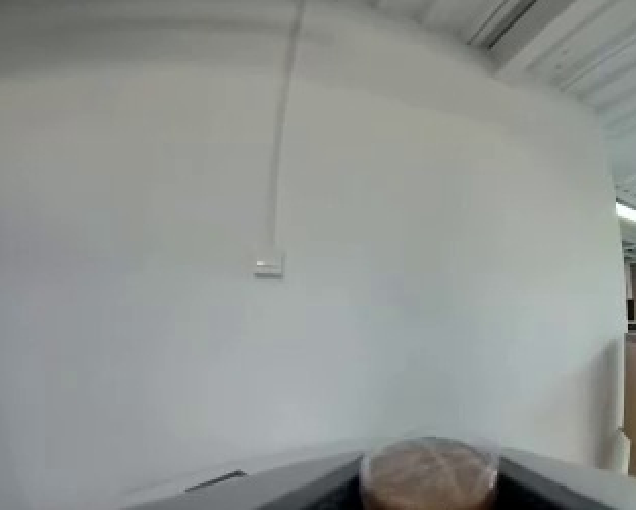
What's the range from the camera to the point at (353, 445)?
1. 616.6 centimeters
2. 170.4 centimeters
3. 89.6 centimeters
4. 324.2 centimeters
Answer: 3.
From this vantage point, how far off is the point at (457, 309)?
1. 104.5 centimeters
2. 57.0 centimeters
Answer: 1.
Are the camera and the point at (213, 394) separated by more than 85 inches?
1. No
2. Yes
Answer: 1.
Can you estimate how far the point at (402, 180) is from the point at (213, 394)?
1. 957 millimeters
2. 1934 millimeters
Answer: 1.
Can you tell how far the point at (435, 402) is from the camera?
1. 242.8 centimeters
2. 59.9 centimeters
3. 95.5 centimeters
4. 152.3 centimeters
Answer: 3.
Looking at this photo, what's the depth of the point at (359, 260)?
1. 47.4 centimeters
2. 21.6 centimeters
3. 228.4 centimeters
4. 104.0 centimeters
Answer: 4.
